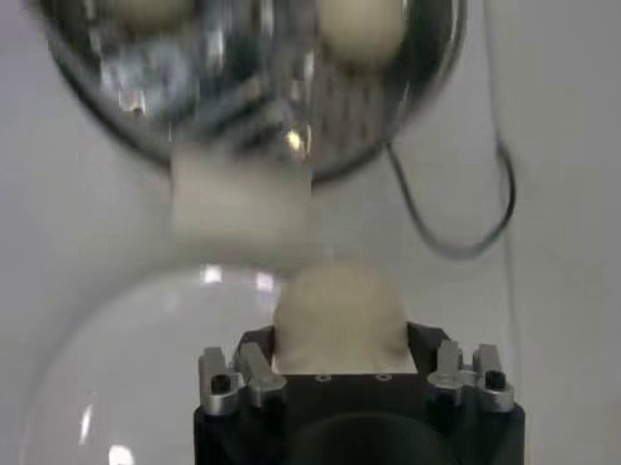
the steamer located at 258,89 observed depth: 32.7 cm.
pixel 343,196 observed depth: 48.4 cm.
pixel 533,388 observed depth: 48.6 cm.
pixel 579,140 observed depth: 57.5 cm.
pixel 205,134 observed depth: 31.1 cm.
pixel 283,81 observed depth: 33.4 cm.
